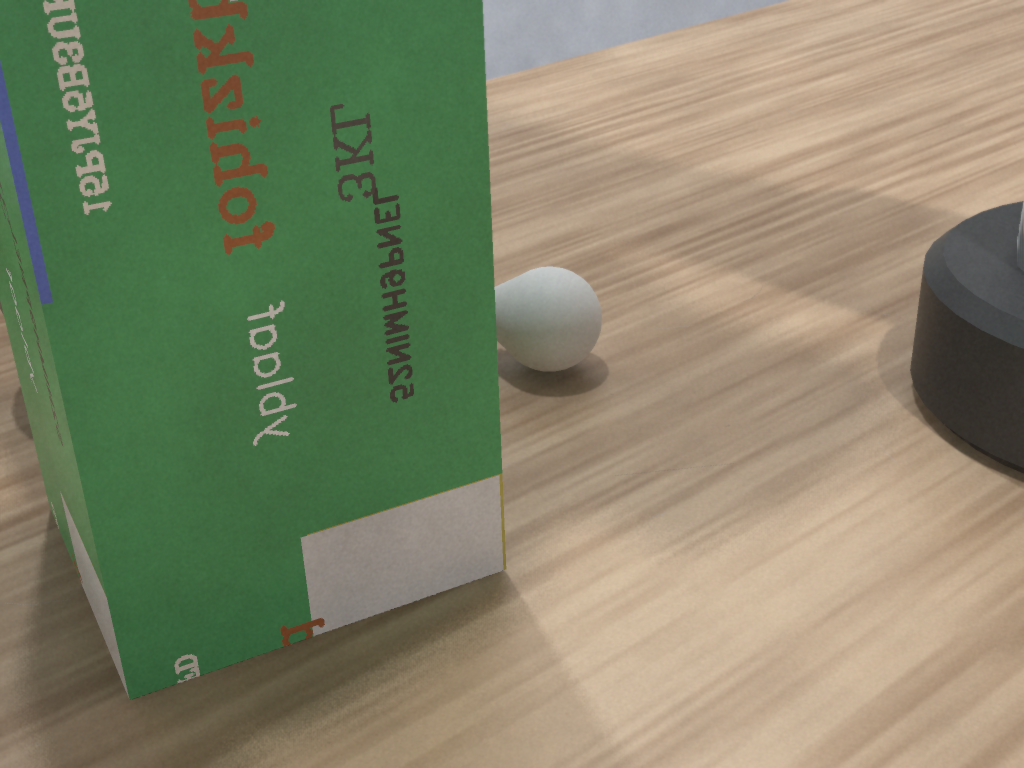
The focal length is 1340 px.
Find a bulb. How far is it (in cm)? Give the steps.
Pixel: (547, 318)
Edges: (546, 267), (551, 370)
Apparent span = √((551 − 546)² + (370 − 267)²) = 103 px
Real span ≈ 2.5 cm
Depth = focal length × real span / apparent span = 1340 × 2.5 / 103 = 32.5 cm
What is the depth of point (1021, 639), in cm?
24.4
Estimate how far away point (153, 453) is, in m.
0.218
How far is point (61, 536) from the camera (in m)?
0.282
